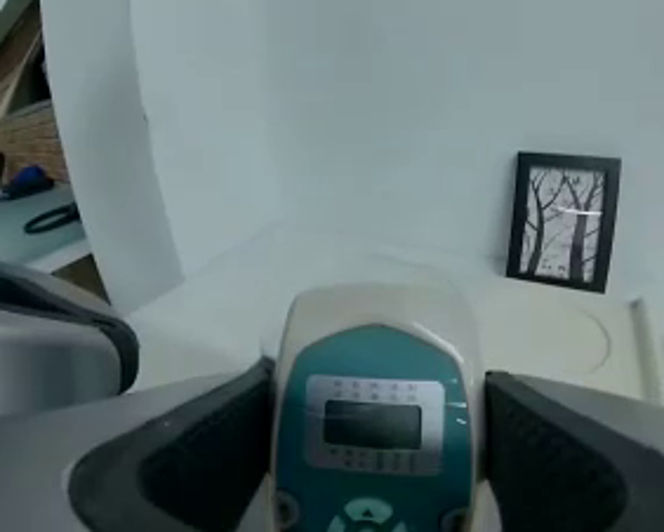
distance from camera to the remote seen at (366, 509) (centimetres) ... 10
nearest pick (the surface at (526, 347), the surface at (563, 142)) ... surface at (526, 347)
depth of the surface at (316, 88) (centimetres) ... 46
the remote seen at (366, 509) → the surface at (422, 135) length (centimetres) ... 41
